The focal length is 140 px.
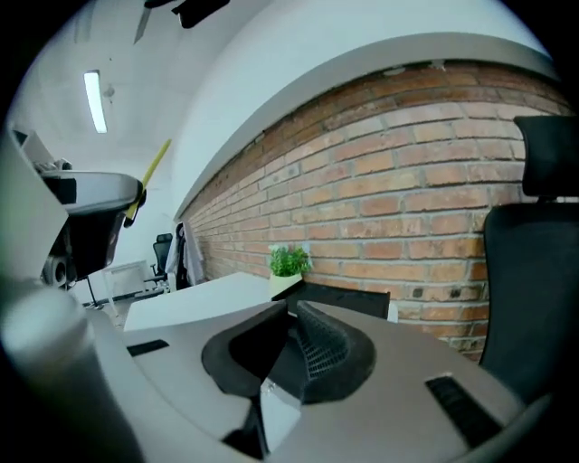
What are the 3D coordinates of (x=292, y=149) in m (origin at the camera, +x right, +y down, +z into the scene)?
(0.014, -0.340, 0.505)

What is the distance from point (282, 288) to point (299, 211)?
0.939ft

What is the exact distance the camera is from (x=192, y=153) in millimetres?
1068

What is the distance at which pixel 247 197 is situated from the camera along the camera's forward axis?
2.423 feet

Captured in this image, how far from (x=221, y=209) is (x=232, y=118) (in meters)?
0.660

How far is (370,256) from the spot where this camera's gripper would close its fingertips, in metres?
0.356

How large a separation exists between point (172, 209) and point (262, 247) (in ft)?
10.663

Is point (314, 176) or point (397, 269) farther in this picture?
point (314, 176)

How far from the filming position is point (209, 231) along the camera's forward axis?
4.100ft

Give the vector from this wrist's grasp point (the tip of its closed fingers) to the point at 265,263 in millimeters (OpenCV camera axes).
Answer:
(-115, 103, 581)

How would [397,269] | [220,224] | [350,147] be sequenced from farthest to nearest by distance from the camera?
[220,224] > [350,147] > [397,269]

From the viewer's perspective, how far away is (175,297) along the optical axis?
0.520 metres

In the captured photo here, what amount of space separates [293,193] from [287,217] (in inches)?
4.04

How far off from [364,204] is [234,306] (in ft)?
1.896

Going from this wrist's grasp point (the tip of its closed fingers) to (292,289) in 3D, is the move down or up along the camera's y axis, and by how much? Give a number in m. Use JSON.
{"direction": "down", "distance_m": 0.106}

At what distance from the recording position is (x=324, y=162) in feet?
1.404

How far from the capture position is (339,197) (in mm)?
409

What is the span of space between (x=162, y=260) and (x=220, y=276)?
273.0cm

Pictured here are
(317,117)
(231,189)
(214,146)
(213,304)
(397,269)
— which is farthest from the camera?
(231,189)

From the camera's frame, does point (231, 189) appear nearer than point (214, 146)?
No

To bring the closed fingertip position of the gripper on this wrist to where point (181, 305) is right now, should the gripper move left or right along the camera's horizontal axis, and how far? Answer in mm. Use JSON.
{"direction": "left", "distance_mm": 460}

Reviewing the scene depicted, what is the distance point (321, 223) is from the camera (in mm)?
461

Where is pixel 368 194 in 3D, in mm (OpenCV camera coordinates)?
(228, -110, 353)

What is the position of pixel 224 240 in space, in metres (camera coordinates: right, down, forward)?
(-0.502, 0.053, 1.008)

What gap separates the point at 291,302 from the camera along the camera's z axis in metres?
0.317

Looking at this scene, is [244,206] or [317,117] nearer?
[317,117]

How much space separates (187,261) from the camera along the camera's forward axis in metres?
1.188
